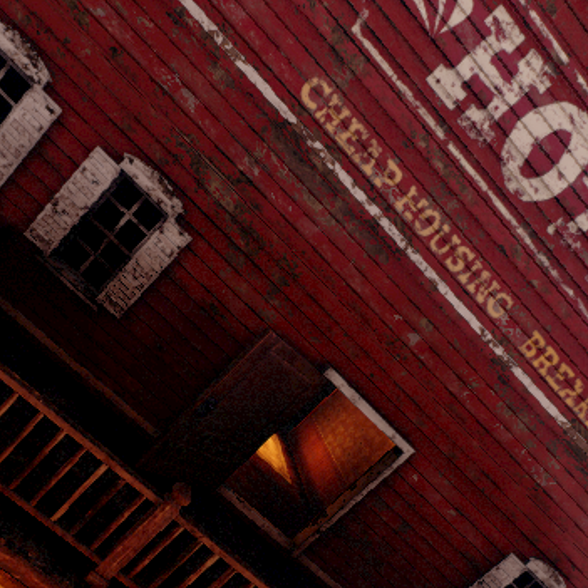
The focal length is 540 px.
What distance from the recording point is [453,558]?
308 inches

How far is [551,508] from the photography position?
7.94 metres

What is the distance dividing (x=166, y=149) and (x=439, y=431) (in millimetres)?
5125

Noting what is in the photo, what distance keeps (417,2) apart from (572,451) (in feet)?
20.0

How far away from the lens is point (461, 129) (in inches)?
277

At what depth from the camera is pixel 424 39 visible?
22.5 feet

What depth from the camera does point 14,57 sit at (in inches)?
241

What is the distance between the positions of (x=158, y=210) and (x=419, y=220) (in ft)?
10.6

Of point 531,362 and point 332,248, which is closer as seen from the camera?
point 332,248

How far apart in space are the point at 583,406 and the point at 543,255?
2240 mm

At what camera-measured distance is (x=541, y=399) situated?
7646 mm

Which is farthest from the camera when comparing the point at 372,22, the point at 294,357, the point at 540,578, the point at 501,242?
the point at 540,578

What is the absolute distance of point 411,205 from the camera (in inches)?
278

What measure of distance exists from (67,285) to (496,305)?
5467mm

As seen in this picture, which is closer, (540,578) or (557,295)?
(557,295)

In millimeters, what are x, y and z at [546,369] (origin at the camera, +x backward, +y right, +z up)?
(-7616, 3382, -1090)

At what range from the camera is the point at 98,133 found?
639 cm

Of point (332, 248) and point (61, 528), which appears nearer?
point (61, 528)

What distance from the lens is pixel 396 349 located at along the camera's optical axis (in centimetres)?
727

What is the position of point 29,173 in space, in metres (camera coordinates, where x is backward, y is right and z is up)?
(-6.33, -3.13, 1.38)

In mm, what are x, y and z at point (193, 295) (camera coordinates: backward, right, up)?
(-6768, -1291, -55)

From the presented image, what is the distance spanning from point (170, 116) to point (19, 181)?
193 centimetres

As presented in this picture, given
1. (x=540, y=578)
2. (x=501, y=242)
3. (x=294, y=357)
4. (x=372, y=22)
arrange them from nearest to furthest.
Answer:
(x=294, y=357) < (x=372, y=22) < (x=501, y=242) < (x=540, y=578)
